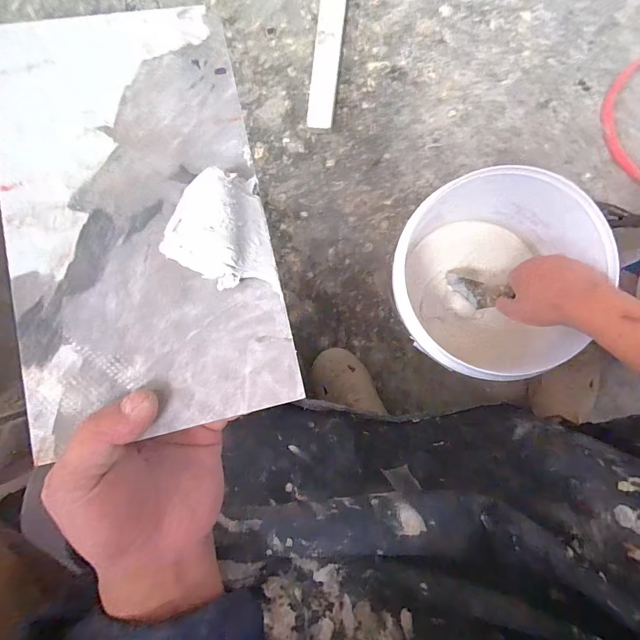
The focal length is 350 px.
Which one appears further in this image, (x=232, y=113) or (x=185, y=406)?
(x=232, y=113)

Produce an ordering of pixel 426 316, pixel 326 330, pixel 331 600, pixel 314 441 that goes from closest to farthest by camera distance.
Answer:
pixel 331 600 < pixel 314 441 < pixel 426 316 < pixel 326 330

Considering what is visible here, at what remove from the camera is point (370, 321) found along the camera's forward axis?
0.699 m

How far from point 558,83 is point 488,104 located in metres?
0.145

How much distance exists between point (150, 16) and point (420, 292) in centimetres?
46.1

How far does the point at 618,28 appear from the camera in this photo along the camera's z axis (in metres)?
0.675

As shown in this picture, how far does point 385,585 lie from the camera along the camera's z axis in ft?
0.994

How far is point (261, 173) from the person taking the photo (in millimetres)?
773

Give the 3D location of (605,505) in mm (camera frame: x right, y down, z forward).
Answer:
(294, 190, 333)

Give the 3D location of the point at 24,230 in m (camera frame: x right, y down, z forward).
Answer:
(-0.172, -0.052, 0.225)

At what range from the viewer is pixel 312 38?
74.7 cm

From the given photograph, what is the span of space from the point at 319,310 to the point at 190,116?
0.500m

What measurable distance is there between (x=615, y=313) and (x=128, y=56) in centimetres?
45.7

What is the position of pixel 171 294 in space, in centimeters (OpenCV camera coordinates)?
(-8.8, -1.4, 22.2)

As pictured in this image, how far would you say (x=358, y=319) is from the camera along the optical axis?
0.706m

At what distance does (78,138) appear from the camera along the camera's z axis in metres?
0.237

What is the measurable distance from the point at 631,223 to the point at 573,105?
27.3 cm

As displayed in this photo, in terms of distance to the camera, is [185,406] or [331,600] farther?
[331,600]

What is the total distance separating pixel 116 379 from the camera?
21.3 cm

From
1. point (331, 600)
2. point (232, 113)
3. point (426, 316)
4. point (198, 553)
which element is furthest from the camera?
point (426, 316)

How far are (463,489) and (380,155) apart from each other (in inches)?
24.63

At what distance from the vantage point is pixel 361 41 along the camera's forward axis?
743 mm

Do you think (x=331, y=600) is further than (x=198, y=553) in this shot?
Yes
